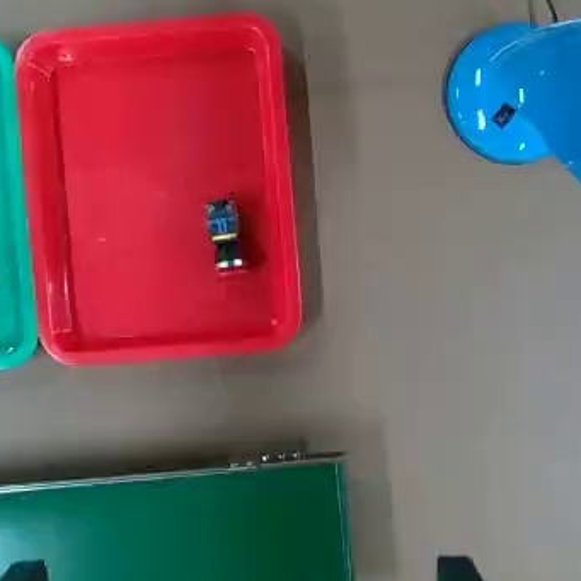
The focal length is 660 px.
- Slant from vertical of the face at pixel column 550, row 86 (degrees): 72
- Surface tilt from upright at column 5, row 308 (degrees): 89
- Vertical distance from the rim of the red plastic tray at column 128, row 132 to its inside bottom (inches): 1.2
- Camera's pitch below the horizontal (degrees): 88
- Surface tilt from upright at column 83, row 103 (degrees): 90
